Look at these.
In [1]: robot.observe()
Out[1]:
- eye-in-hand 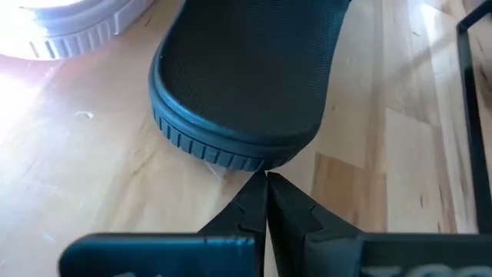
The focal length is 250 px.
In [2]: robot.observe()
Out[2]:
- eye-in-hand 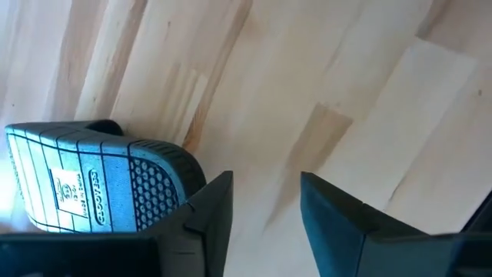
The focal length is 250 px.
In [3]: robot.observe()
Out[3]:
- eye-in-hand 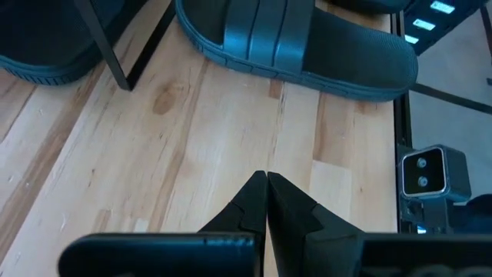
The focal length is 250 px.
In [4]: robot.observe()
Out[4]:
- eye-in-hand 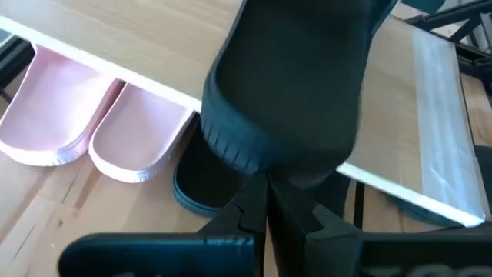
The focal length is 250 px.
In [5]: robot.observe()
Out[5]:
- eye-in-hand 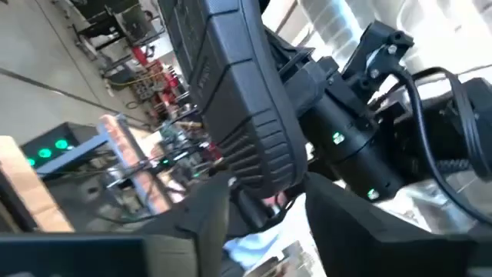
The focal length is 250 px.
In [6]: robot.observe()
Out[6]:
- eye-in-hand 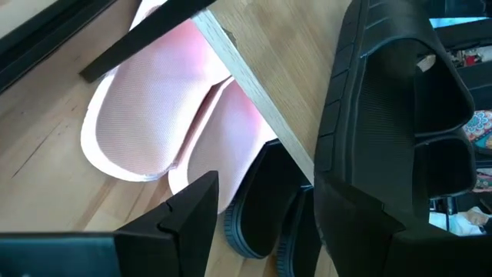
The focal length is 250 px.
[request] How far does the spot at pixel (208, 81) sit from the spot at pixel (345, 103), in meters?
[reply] Around 0.149 metres
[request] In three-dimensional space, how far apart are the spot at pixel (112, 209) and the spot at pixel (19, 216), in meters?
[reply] Around 0.058 metres
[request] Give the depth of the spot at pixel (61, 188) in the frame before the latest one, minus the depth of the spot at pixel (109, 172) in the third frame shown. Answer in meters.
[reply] 1.596 metres
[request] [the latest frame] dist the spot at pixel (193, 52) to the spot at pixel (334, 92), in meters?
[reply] Around 0.149 metres
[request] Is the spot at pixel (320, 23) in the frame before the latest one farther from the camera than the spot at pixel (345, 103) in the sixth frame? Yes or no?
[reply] Yes
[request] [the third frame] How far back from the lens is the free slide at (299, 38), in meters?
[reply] Around 0.228 metres
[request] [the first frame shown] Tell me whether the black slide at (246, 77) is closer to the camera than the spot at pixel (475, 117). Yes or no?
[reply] Yes
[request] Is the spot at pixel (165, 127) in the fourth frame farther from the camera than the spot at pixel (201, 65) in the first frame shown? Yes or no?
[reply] Yes
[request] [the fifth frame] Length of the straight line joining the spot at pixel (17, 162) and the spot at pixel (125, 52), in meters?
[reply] Around 4.906 metres
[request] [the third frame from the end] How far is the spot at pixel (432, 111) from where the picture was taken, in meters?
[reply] Around 0.201 metres
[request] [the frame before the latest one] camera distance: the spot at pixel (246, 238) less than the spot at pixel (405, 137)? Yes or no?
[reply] No
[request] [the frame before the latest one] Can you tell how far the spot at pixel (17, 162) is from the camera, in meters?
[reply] Around 0.545 metres
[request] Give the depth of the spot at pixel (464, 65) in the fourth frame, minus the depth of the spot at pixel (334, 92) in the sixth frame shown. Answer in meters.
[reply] 0.333 metres
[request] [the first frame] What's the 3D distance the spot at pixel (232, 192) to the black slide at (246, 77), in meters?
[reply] Around 0.052 metres
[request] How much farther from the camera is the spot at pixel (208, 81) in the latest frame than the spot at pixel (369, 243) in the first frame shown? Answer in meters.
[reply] 0.223 metres
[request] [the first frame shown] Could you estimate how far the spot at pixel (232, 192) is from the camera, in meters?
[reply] Around 0.114 metres
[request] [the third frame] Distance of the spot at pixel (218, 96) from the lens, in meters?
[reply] Around 0.254 metres
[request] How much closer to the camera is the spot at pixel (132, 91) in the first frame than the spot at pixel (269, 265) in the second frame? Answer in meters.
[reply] 0.102 metres
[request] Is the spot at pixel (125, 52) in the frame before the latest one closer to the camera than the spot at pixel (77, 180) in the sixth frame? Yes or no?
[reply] No
